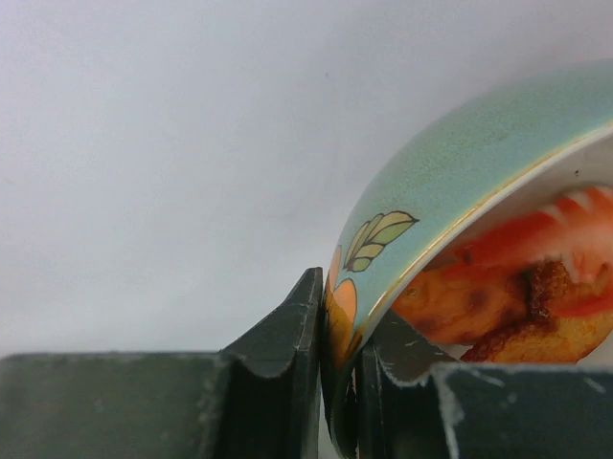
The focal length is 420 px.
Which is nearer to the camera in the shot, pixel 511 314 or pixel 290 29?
pixel 511 314

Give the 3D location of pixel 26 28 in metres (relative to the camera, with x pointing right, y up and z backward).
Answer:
(-0.122, 0.088, -0.188)

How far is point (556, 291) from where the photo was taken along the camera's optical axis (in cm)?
14.4

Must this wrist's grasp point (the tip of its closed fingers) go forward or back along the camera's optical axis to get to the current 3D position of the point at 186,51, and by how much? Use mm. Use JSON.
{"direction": "forward", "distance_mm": 67}

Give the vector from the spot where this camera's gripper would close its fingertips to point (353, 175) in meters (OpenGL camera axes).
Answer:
(0.028, 0.063, -0.185)

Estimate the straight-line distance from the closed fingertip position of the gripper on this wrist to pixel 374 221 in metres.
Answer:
0.057

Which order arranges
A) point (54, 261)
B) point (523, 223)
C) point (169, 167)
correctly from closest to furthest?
point (523, 223) → point (169, 167) → point (54, 261)

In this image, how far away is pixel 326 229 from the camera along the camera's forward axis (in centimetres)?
38.4

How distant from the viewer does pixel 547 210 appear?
0.456ft

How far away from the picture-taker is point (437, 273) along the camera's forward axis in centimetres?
14.0

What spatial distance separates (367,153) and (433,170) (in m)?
0.234

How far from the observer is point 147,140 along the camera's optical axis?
0.252 metres

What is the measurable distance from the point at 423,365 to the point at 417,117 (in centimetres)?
26.2

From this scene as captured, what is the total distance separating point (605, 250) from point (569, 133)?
0.094 meters

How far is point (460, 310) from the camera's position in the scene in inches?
5.73

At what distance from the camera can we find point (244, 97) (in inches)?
9.71

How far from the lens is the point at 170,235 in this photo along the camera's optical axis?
12.94 inches

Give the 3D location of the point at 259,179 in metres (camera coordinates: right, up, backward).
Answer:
(-0.034, 0.037, -0.307)

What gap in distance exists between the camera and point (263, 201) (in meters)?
0.329

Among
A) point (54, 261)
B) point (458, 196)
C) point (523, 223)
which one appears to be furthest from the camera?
point (54, 261)

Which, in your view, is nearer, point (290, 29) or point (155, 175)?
point (290, 29)

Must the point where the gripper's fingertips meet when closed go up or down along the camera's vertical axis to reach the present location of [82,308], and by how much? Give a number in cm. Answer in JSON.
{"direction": "down", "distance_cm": 4.9}

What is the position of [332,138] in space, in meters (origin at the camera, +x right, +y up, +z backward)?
(0.019, 0.065, -0.293)

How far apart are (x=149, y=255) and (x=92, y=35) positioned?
18.2 centimetres

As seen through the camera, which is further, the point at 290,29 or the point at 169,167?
the point at 169,167

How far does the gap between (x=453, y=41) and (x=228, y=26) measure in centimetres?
14.0

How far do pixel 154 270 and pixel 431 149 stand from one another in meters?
0.310
